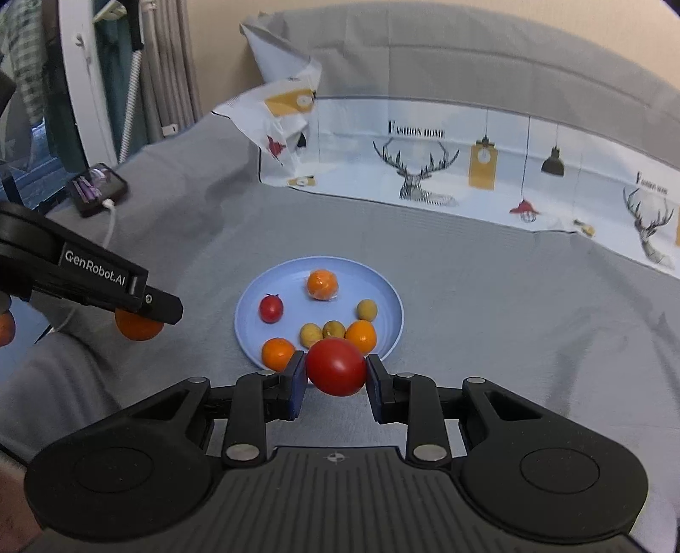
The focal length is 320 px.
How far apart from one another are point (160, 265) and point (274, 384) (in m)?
0.37

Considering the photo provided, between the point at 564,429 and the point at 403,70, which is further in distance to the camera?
the point at 403,70

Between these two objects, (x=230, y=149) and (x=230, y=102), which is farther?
(x=230, y=102)

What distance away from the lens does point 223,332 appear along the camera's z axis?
0.36 meters

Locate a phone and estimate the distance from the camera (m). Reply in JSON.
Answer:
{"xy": [98, 189], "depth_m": 0.320}

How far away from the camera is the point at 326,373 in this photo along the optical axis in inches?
4.83

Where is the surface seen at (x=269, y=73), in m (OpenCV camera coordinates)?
(-0.158, -0.487, 0.600)

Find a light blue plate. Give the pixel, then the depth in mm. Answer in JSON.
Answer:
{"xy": [382, 289], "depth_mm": 392}

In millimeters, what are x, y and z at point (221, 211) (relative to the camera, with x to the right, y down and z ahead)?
(-195, -124, 496)

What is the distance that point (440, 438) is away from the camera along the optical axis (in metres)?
0.06

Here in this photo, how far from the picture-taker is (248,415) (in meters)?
0.07

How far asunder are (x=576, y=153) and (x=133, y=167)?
2.720 feet

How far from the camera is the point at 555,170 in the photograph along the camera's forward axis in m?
0.53

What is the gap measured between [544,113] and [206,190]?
66.8 centimetres

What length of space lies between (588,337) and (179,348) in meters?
0.53

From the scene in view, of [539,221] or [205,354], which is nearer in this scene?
[205,354]

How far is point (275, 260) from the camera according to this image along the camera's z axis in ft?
1.53

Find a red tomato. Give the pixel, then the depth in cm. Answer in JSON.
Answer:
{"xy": [336, 366], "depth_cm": 12.3}

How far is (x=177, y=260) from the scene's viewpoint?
42.0 cm

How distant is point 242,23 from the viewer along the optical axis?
0.57 meters
